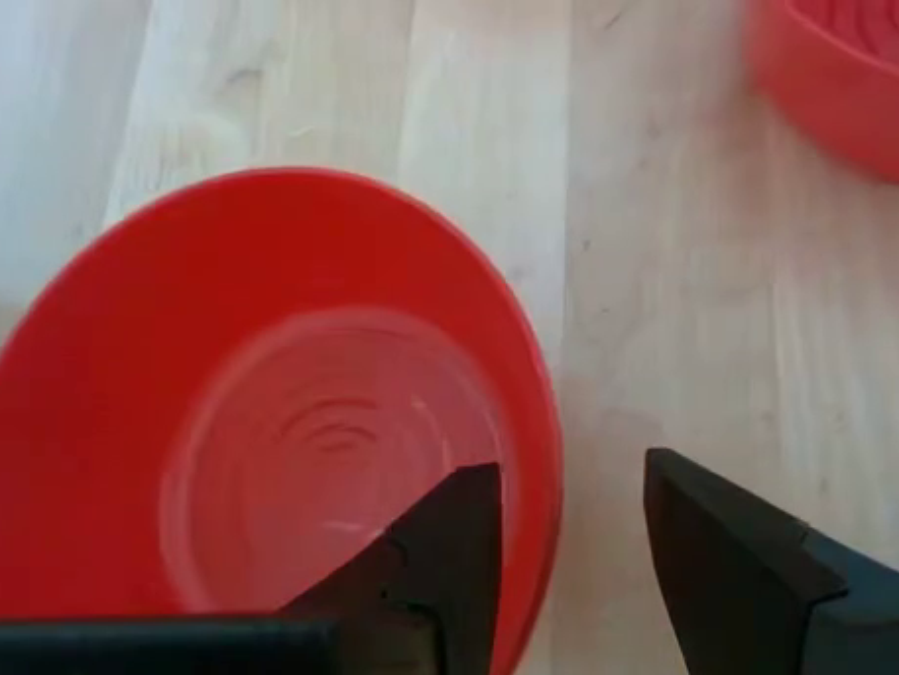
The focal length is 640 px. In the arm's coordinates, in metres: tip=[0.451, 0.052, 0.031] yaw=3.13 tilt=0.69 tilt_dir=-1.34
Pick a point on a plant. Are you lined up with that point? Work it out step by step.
Plant: at (248, 416)
Spot straight below the gripper: (583, 493)
Error right in the image ≈ -0.077 m
Error up in the image ≈ 0.019 m
Image right, in the arm's axes = (cos(yaw), sin(yaw)) = (cos(3.13), sin(3.13)) = (-1.000, 0.012)
Image up, in the arm's axes = (-sin(yaw), cos(yaw)) = (-0.012, -1.000)
Move = error right * image right + error up * image up = -0.077 * (-1.000, 0.012) + 0.019 * (-0.012, -1.000) = (0.077, -0.020) m
Target = tip + move = (0.451, 0.052) + (0.077, -0.020) = (0.528, 0.032) m
Distance to move = sqrt(0.077^2 + (-0.020)^2) = 0.080 m
Lined up (within 0.02 m)? 0.080 >= 0.02, so no
